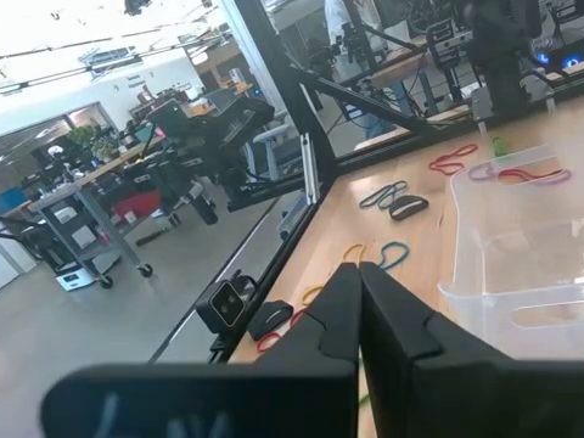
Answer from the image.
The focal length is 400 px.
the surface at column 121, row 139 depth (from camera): 358 cm.
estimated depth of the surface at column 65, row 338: 283 cm.
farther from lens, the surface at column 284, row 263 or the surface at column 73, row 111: The surface at column 73, row 111.
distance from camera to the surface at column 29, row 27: 421 cm.
